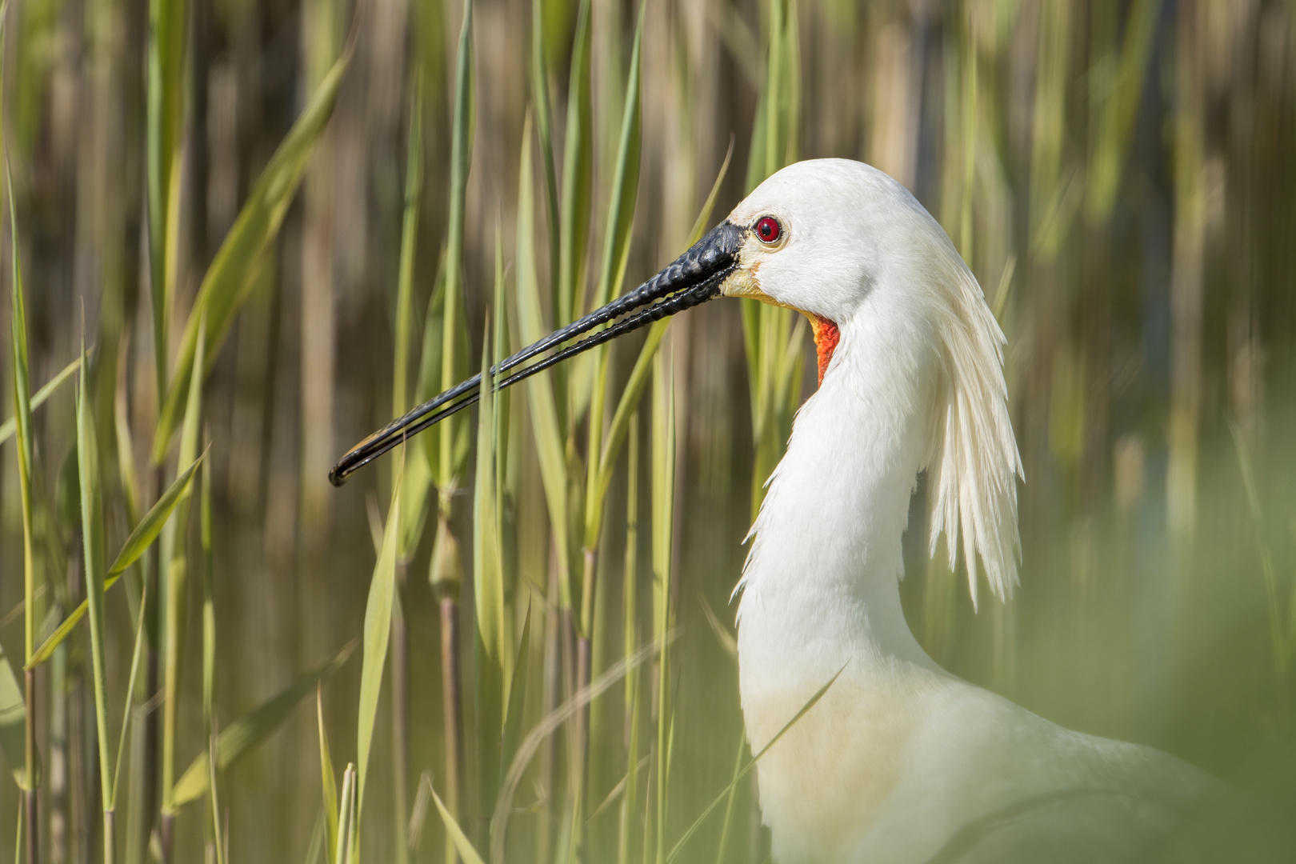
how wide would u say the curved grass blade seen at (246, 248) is Approximately 1.7 cm.
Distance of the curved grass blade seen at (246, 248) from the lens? Maybe 71.4 cm.
